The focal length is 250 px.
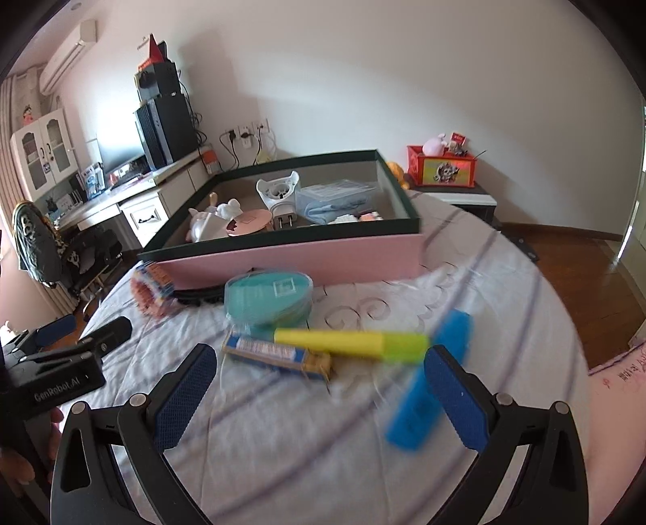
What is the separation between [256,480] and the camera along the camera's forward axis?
0.11m

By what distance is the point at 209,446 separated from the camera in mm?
123

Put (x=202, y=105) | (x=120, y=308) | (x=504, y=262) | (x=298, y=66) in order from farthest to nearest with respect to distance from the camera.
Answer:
(x=202, y=105), (x=298, y=66), (x=120, y=308), (x=504, y=262)

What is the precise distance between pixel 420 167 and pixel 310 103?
2.117 ft

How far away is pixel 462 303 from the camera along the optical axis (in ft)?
0.58

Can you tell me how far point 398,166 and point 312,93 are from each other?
1.901 ft

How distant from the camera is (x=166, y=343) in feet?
0.63

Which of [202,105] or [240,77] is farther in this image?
[202,105]

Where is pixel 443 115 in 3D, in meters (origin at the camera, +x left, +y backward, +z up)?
(-0.661, -0.989, 0.854)

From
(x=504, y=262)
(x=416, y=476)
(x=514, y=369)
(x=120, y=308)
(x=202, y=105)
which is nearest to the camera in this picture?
(x=416, y=476)

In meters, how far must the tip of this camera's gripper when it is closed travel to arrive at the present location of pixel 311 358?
0.03

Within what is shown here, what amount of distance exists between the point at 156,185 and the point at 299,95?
0.82m

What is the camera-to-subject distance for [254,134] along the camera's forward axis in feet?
3.87

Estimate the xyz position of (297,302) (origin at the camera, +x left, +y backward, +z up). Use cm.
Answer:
(1.5, -17.7, -1.8)

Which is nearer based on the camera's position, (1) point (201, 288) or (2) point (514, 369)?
(2) point (514, 369)

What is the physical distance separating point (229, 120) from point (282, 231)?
1.33 meters

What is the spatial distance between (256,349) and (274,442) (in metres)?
0.07

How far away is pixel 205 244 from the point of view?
0.20 metres

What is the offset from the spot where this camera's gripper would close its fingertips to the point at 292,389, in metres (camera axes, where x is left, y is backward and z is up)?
(0.018, -0.024, -0.038)

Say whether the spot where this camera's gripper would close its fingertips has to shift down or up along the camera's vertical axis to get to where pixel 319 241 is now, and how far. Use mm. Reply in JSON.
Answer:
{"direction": "up", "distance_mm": 64}

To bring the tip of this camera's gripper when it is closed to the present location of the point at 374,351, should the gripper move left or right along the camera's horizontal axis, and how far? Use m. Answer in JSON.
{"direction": "right", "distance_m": 0.034}

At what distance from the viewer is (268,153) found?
1.24 m

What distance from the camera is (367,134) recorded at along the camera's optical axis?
1.13m

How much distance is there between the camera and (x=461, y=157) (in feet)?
3.13

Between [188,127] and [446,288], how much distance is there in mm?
1430

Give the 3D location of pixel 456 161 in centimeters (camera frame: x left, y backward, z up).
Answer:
(-66.4, -97.0, 55.3)

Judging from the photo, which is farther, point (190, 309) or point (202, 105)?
point (202, 105)
